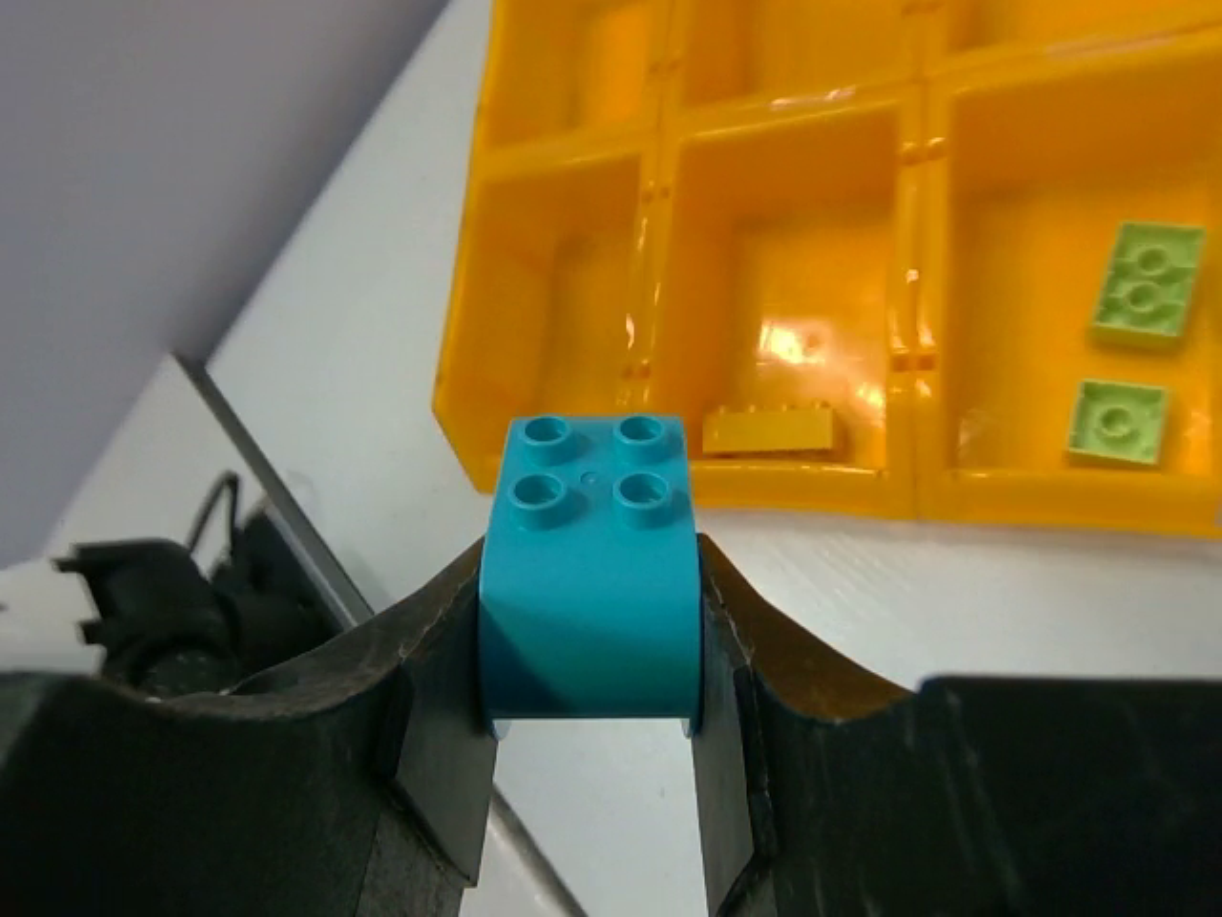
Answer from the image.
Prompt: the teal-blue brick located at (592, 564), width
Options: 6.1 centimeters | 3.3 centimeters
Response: 3.3 centimeters

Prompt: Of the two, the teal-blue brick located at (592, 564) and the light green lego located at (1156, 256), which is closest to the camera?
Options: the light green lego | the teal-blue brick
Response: the teal-blue brick

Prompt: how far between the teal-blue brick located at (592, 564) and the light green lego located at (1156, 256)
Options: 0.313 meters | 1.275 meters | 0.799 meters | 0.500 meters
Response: 0.313 meters

